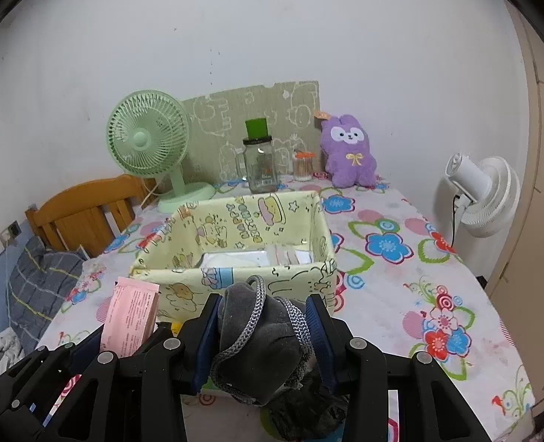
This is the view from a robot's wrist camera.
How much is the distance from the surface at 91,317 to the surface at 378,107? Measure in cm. Somewhere around 85.2 cm.
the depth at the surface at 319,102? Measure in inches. It's about 23.3 in away.
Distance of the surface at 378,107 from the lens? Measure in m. It's about 0.583 m away.
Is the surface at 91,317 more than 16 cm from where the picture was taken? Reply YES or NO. YES
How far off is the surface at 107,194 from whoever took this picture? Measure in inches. It's 27.1 in away.
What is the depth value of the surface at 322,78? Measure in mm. 556 mm.
